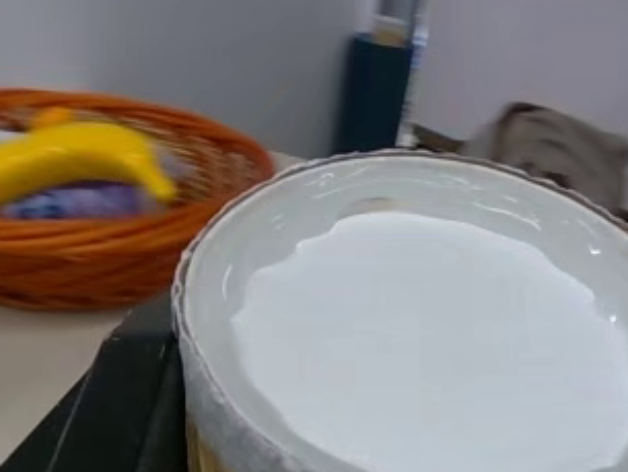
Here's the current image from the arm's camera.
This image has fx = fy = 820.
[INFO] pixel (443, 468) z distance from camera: 0.064 m.
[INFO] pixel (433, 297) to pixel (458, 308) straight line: 0.003 m.
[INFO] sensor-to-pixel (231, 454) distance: 0.067 m.
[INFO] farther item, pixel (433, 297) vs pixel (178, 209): Pixel (178, 209).
